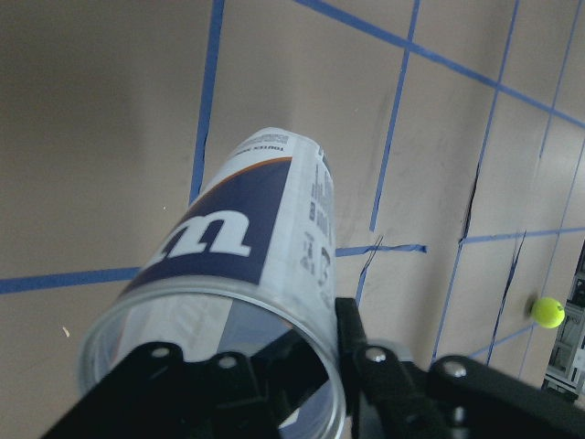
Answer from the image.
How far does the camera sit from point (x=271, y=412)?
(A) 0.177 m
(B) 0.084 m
B
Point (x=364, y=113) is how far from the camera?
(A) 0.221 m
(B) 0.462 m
B
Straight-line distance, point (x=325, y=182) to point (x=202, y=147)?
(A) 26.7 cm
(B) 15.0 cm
B
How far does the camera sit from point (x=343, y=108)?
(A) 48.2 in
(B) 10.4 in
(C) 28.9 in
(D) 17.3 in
D
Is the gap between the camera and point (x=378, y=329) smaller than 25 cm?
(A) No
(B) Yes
A
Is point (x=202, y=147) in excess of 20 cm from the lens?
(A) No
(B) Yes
B
